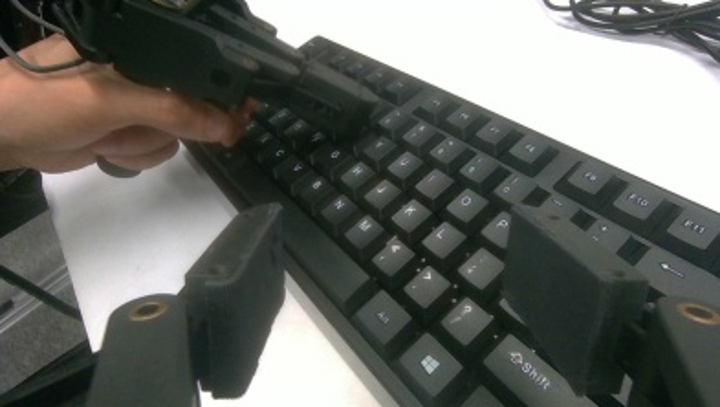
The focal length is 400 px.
distance from camera to the surface at (567,327) ... 0.07 metres
depth order the surface at (567,263) vs the surface at (262,151) - farther ... the surface at (262,151)
distance camera to the surface at (545,165) ... 0.17 metres
the surface at (195,338) or the surface at (519,197) farther away ... the surface at (519,197)
the surface at (237,385) observed depth ... 0.07 metres
est. distance the surface at (262,151) to the surface at (567,263) ... 0.19 metres
measured distance the surface at (519,197) to the surface at (567,327) ... 0.10 metres
